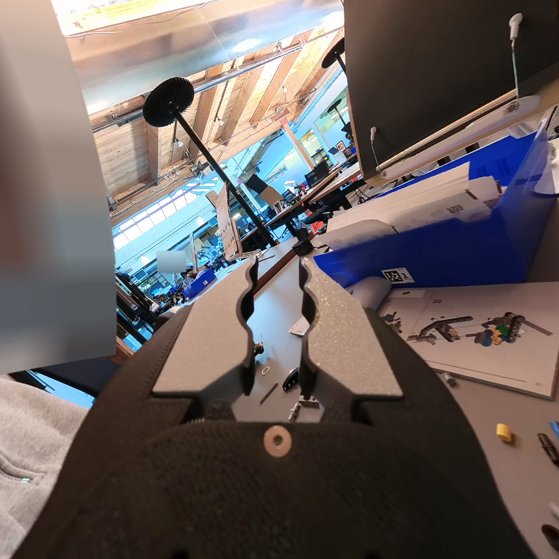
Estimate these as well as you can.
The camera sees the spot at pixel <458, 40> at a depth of 31.5cm.
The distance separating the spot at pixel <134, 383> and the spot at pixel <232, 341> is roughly 2.9cm.
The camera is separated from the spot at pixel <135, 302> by 142.6cm.
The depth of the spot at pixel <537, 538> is 12.6cm.
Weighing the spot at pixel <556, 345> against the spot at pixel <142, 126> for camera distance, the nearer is the spot at pixel <556, 345>.
